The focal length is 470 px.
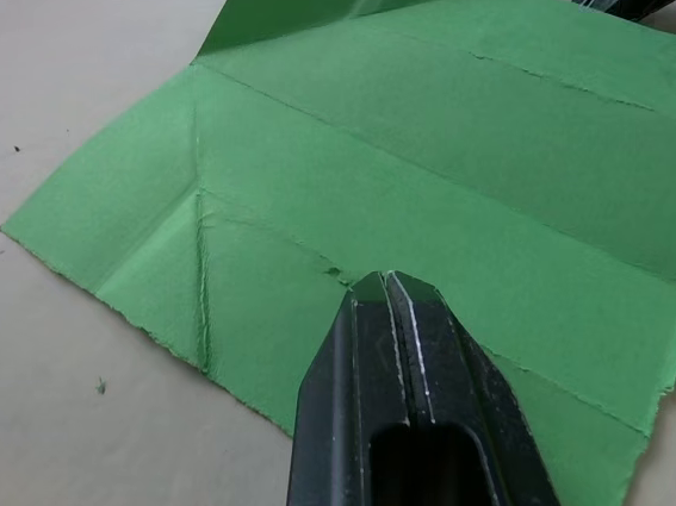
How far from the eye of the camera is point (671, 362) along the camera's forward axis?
3.56 inches

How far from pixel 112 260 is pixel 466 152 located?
0.090 meters

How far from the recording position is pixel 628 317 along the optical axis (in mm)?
95

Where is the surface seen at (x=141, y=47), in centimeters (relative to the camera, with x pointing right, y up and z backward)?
(-6.3, 6.6, -15.2)

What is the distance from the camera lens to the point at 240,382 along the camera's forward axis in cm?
9.2

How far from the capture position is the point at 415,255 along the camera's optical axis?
107mm

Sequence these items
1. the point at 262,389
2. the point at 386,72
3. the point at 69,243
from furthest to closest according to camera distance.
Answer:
the point at 386,72 → the point at 69,243 → the point at 262,389

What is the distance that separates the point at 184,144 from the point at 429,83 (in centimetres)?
7.0

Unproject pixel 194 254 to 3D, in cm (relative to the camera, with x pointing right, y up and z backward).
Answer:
(-3.2, 0.0, -10.6)

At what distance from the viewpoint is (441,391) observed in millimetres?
61

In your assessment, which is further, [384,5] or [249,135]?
[384,5]

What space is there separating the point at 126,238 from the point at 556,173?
10.4cm

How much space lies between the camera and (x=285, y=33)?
0.488 ft

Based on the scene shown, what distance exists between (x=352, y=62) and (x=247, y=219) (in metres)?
0.062

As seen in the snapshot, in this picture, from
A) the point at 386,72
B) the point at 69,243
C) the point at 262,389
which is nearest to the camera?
the point at 262,389

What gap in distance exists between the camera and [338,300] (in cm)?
10.0

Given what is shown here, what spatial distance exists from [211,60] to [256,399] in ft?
0.343

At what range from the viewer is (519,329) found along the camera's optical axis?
0.311 feet

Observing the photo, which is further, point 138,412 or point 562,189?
point 562,189

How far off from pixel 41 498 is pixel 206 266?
0.052 meters

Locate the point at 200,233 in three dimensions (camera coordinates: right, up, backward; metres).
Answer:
(-0.031, 0.004, -0.109)

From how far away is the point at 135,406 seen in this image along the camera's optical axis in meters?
0.092
